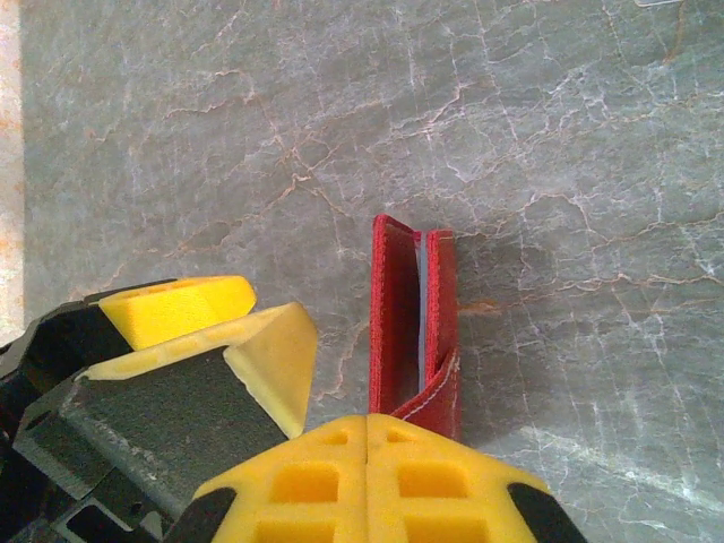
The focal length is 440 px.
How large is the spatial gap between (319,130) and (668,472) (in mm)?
218

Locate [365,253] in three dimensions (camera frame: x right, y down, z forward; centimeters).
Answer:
(0.0, -0.7, 23.0)

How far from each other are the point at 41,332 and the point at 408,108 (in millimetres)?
181

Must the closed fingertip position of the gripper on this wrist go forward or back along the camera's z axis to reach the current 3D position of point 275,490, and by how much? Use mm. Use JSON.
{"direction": "back", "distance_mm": 26}

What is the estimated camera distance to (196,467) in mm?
109

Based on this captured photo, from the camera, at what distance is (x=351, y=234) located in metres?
0.23

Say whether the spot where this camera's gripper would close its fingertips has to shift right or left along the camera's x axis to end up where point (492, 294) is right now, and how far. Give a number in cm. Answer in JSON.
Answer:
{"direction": "right", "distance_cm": 5.4}

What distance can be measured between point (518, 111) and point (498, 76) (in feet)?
0.06

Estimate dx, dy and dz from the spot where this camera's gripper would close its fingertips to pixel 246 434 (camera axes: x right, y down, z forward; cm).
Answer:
(-3.2, 0.9, 2.2)

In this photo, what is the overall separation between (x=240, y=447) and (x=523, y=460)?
5.07 inches

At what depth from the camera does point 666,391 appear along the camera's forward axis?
0.16 meters

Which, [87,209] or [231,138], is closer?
[231,138]

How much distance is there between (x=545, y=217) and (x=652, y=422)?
85 mm

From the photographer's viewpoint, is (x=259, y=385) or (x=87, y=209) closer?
(x=259, y=385)

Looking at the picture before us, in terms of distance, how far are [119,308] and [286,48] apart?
0.558 ft

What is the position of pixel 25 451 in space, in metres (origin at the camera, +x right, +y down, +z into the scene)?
(-0.074, 0.040, 0.095)

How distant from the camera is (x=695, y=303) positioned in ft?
0.49

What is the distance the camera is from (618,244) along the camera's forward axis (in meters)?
0.16

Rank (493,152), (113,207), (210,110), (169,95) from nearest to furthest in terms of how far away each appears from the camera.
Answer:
(493,152)
(210,110)
(169,95)
(113,207)

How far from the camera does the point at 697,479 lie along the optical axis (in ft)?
0.50

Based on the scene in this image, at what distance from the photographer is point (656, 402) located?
0.519 ft

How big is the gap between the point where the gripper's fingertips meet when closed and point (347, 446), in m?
0.02

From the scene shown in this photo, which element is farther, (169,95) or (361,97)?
(169,95)

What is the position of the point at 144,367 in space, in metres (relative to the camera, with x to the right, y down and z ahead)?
(-0.054, 0.024, 0.108)

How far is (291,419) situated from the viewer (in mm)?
123

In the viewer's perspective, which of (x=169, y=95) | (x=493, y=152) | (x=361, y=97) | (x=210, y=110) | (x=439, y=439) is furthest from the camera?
(x=169, y=95)

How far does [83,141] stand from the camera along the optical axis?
41.6 cm
